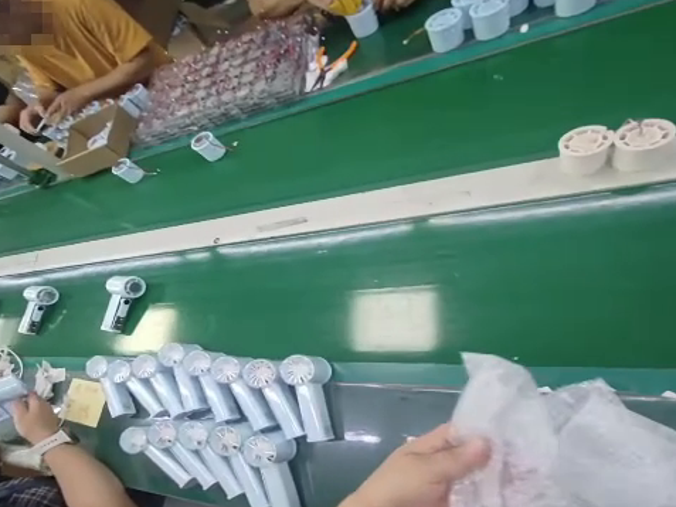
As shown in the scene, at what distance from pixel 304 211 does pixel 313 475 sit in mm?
572

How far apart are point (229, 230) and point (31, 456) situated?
74.5 cm

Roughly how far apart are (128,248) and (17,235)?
1.01 meters

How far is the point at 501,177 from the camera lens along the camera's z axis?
27.62 inches

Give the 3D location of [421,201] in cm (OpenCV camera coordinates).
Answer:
(12.3, -9.9, 74.2)

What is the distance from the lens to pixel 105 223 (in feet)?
4.72

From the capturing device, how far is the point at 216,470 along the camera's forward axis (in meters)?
0.56

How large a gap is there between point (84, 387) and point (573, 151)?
3.234 feet

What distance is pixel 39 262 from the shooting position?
1100 millimetres

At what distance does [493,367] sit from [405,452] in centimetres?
11.8

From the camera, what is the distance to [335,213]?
79.5 cm

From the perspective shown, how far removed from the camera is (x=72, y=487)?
0.60 metres

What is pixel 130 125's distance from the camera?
1207 mm

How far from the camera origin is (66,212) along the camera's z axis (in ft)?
4.74

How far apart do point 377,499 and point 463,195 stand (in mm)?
565

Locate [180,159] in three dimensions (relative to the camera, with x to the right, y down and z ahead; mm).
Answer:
(-395, -304, 1158)

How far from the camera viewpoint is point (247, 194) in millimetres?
1202

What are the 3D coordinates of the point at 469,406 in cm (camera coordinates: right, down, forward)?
(10.6, 16.2, 35.0)
